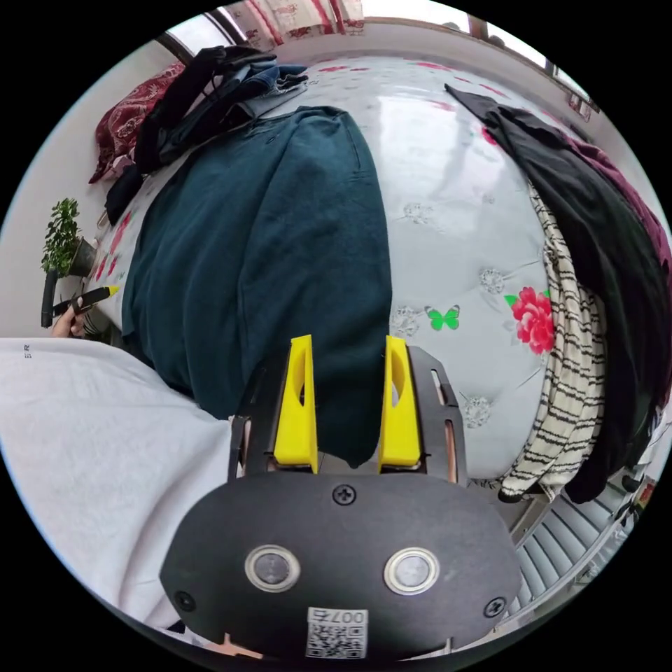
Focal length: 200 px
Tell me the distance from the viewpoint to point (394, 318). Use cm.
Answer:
19.2
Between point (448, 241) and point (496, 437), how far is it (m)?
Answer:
0.230
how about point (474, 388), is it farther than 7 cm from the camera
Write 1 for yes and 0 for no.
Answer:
1
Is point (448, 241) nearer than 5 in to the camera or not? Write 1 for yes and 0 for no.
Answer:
0
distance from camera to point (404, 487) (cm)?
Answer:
4.5
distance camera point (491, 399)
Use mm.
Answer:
166
